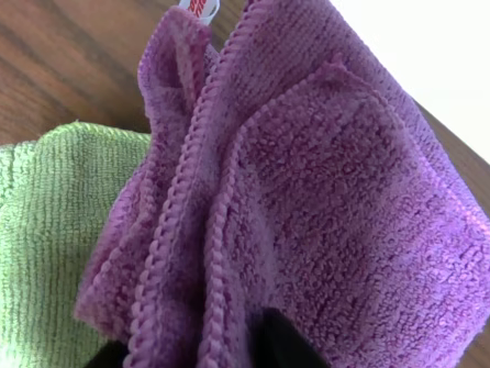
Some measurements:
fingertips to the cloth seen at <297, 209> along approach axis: 0.023m
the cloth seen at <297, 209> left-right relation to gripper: right
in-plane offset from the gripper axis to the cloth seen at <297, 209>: 0.028m right / 0.023m up
